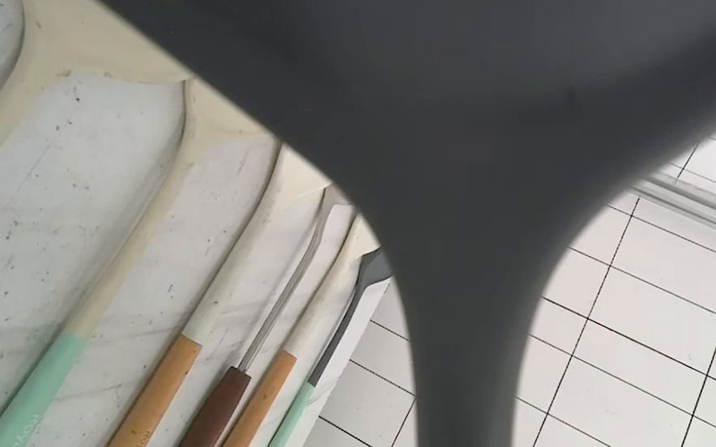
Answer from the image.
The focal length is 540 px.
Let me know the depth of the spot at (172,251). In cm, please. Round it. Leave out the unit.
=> 35
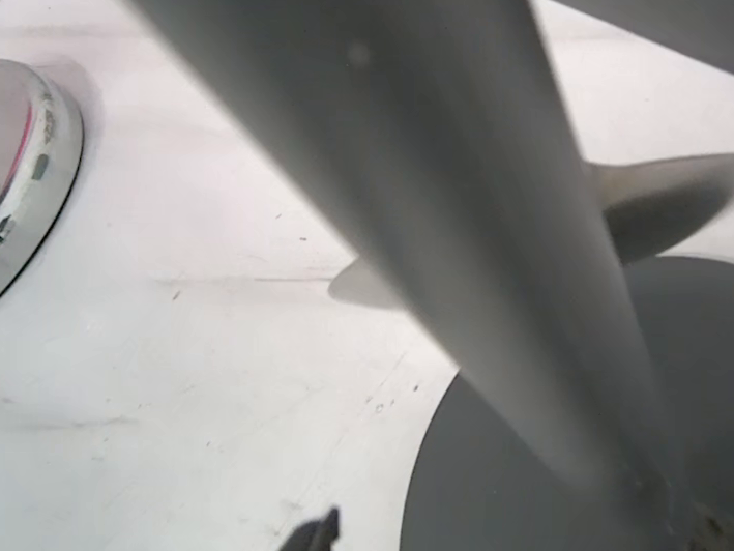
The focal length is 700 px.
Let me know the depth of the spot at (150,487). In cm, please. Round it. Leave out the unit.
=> 25
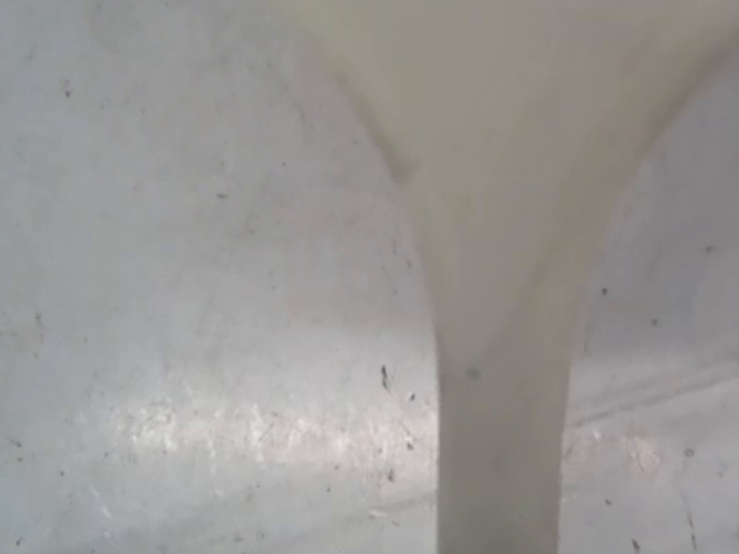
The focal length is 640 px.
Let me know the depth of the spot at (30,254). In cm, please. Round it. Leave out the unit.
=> 14
